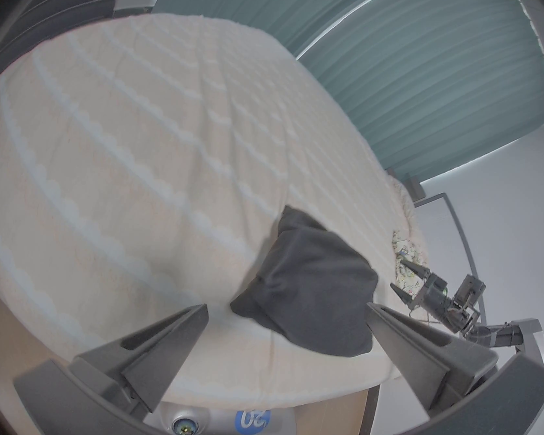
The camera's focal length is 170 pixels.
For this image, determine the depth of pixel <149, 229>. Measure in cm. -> 14.0
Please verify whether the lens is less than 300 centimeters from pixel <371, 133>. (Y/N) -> Y
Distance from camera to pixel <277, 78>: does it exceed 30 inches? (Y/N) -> N
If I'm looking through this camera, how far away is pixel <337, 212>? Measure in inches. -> 15.1
